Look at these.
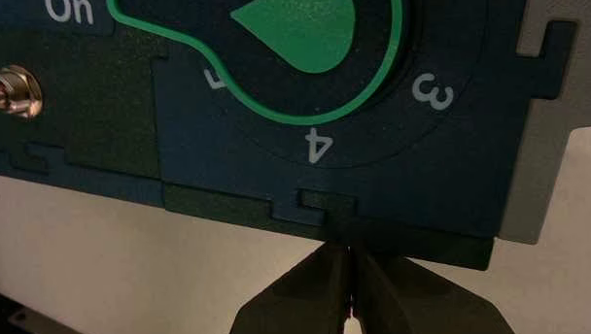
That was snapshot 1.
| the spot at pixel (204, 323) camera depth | 10.4 in. |
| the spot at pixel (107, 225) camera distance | 10.5 in. |
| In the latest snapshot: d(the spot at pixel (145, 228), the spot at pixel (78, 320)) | 4.3 in. |
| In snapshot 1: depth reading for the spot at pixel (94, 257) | 11.0 in. |
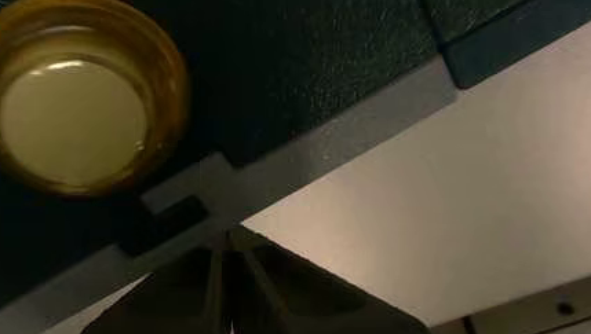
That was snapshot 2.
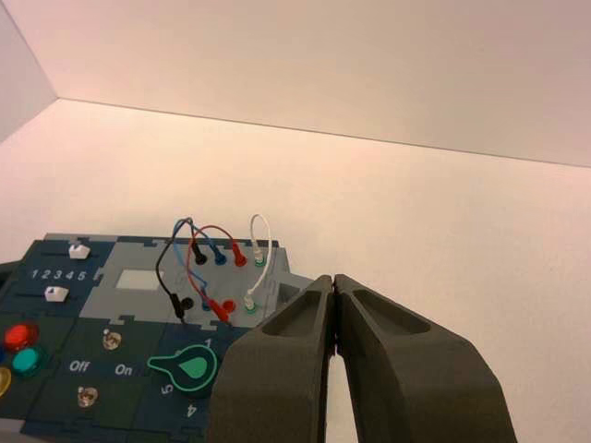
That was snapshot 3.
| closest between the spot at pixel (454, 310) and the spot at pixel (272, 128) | The spot at pixel (454, 310). |
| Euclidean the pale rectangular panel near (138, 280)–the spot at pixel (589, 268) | 21.3 in. |
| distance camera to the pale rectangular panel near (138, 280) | 17.2 in. |
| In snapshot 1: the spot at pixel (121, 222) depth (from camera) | 10.3 in. |
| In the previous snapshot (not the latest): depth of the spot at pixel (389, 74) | 3.8 in. |
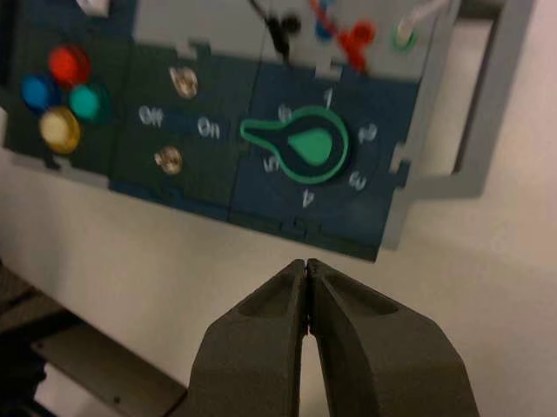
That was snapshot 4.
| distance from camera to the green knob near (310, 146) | 8.1 in. |
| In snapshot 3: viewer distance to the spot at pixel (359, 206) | 23.0 in. |
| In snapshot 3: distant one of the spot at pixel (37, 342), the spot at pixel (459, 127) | The spot at pixel (459, 127). |
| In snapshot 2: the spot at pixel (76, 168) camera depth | 3.2 in. |
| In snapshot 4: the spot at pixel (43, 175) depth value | 16.0 in. |
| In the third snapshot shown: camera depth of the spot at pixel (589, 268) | 18.6 in. |
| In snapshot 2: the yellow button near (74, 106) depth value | 3.0 in. |
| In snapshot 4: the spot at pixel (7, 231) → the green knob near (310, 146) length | 15.7 in. |
